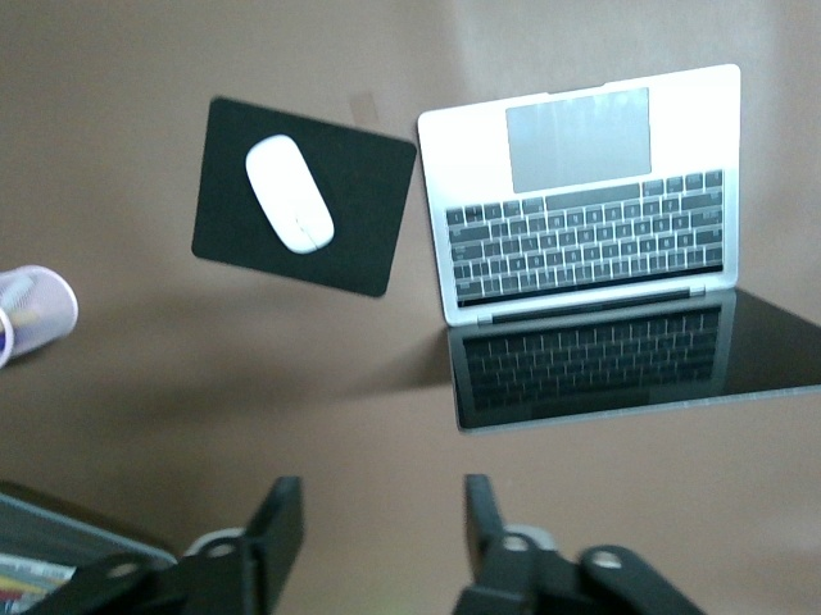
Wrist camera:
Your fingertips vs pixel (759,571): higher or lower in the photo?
higher
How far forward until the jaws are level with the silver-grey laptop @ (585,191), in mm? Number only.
337
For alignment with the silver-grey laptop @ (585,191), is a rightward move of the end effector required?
yes
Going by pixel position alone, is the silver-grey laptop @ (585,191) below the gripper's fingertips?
no
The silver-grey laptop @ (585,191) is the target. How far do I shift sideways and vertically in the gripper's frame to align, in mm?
right 177, up 153
